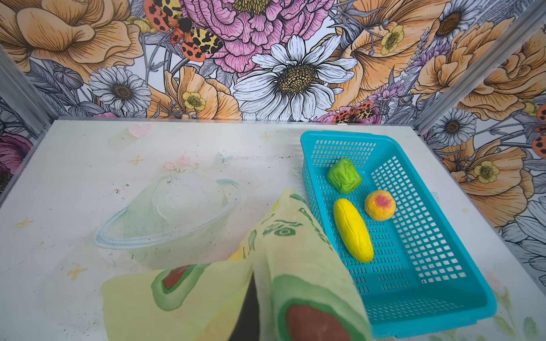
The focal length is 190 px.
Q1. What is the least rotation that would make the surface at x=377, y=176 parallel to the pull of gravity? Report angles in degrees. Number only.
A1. 13

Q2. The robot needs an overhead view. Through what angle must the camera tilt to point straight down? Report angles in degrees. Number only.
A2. 37

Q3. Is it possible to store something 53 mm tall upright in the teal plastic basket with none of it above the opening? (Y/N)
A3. Y.

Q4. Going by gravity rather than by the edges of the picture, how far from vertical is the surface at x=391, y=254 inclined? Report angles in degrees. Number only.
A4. 90

